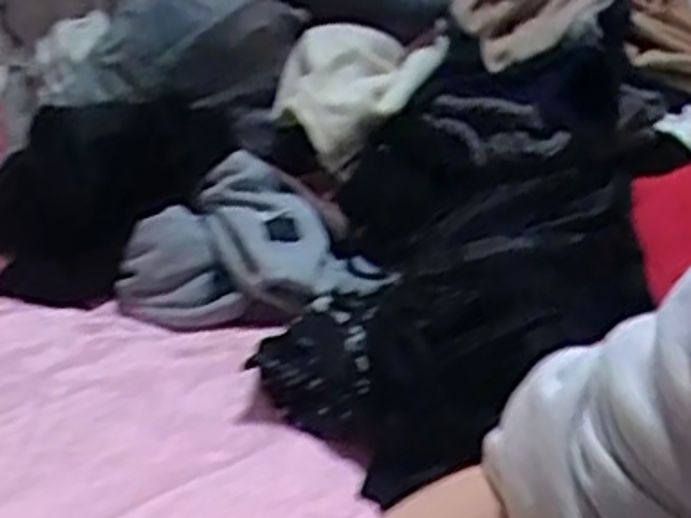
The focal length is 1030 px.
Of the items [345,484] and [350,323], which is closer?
[345,484]

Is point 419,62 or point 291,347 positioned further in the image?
point 419,62

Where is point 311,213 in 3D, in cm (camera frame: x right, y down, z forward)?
(-3.7, -4.9, 111.3)

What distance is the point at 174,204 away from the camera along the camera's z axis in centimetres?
111.2

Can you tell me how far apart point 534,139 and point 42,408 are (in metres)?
0.593

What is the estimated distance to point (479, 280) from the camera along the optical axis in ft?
2.809

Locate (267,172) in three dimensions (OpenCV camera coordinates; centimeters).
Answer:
(-8.5, -9.5, 113.1)

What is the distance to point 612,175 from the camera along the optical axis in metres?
1.169

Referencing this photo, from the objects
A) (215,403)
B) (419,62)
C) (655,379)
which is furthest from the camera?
(419,62)

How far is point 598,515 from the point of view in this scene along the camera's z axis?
340mm

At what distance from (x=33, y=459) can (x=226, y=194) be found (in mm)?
354

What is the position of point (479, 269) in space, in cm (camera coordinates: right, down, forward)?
(11.3, 0.9, 87.2)

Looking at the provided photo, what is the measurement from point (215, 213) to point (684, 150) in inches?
24.54

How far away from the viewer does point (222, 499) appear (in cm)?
80.9

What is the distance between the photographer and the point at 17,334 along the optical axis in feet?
3.381

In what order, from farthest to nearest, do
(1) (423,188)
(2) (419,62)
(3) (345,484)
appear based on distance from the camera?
(2) (419,62) > (1) (423,188) > (3) (345,484)

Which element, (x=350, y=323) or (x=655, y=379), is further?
(x=350, y=323)

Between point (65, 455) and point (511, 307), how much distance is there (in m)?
0.395

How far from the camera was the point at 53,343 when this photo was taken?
1020 mm

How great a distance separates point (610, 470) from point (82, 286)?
83.4 centimetres

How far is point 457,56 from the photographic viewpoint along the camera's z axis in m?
1.327

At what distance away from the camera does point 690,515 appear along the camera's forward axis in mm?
328

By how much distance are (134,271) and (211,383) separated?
202mm
